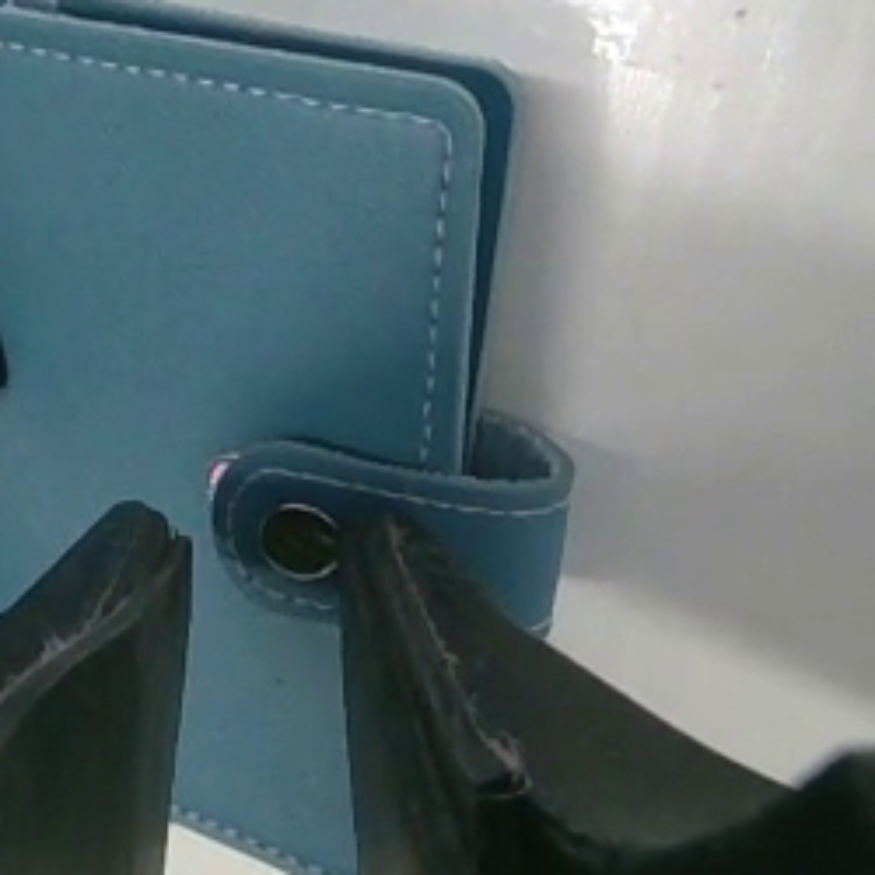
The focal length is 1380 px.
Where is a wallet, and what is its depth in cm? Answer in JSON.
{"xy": [218, 222], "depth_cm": 14.8}
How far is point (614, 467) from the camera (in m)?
0.157
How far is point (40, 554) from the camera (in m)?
0.185
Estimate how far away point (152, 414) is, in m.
0.165
